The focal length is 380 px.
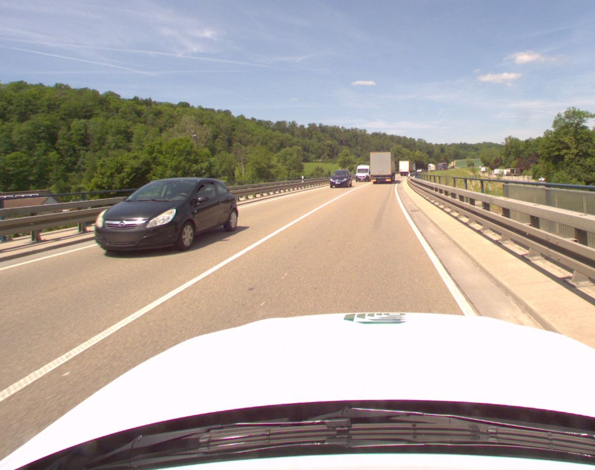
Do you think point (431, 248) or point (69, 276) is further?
point (431, 248)

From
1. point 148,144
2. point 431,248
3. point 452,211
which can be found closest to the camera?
point 431,248

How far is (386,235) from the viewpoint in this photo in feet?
28.6

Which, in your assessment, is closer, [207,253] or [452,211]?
[207,253]

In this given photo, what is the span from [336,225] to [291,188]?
23.7 metres

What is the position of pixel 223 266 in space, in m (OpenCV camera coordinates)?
(-1.14, 0.47, 6.76)

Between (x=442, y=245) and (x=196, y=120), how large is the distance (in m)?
75.3

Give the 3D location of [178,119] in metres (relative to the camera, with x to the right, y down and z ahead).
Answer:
(-21.72, -21.50, 74.21)

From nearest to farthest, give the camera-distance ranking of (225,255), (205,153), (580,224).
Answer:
(580,224)
(225,255)
(205,153)

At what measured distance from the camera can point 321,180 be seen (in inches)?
1689

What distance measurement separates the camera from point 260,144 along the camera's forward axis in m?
77.9

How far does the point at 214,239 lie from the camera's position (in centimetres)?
945

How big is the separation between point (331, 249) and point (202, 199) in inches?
137

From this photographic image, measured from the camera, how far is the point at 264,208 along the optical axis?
1680 cm

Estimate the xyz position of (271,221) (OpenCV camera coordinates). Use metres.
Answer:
(-0.73, -0.43, 12.23)

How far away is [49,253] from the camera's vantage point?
28.1 ft

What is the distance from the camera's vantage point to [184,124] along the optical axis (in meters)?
74.7

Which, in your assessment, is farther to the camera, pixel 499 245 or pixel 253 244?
pixel 253 244

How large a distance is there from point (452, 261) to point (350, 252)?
1836mm

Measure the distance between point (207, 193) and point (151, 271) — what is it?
4.41 meters

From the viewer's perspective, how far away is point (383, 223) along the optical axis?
10.8 metres

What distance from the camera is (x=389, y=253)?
6891 millimetres

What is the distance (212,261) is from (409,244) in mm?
3726
